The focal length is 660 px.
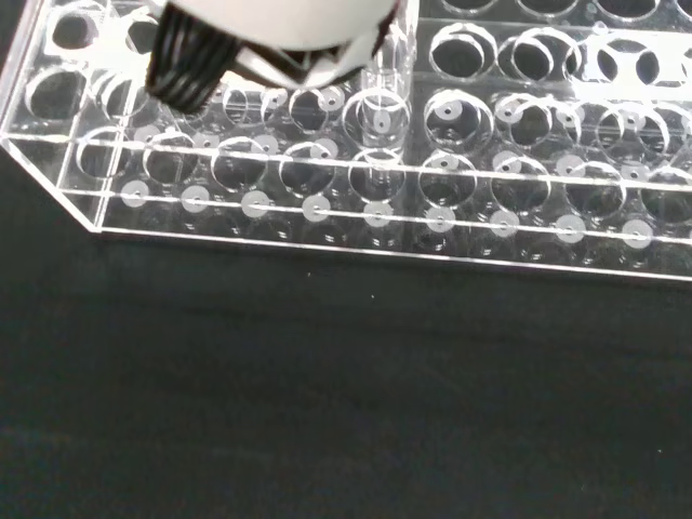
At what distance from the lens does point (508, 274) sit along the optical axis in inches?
9.77

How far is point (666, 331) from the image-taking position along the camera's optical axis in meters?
0.24

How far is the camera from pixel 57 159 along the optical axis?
0.22m

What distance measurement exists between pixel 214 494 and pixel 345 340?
6.9cm

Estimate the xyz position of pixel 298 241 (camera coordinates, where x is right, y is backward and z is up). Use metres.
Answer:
(-0.019, -0.255, 0.007)

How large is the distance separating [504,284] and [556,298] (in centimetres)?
1.9

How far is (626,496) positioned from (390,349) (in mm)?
91

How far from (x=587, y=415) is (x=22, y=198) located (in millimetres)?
230

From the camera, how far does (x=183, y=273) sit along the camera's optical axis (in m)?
0.25

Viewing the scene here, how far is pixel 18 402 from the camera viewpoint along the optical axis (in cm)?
23.8

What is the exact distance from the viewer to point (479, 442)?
22.7 centimetres

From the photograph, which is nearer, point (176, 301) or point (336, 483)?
point (336, 483)

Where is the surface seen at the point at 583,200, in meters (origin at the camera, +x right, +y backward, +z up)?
(0.088, -0.250, 0.023)

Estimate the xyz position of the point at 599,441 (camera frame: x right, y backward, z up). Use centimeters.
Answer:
(8.5, -22.6, -6.2)

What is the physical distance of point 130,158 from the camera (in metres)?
0.26

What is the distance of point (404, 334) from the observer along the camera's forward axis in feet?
0.79

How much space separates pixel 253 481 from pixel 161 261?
0.09 metres

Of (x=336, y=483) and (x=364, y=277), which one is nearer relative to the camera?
(x=336, y=483)

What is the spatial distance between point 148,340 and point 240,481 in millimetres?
62

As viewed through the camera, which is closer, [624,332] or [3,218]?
[624,332]

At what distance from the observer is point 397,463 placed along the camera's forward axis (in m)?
0.23
